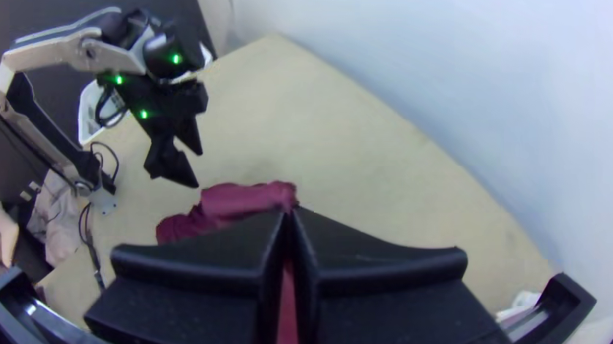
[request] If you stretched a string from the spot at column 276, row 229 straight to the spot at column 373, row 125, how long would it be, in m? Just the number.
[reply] 0.498
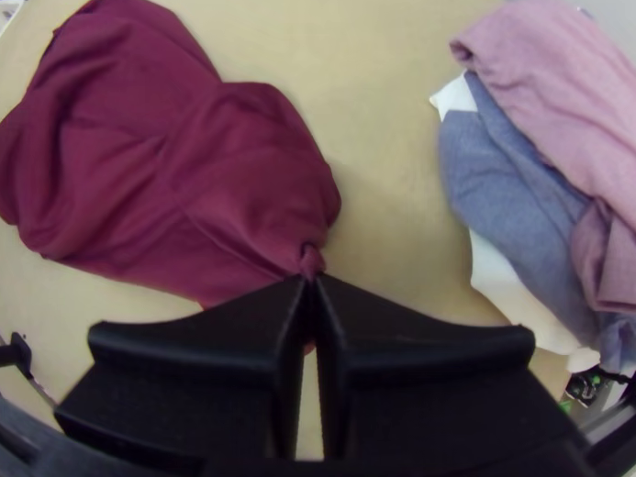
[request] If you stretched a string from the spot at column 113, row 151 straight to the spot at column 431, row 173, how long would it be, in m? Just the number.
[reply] 0.307
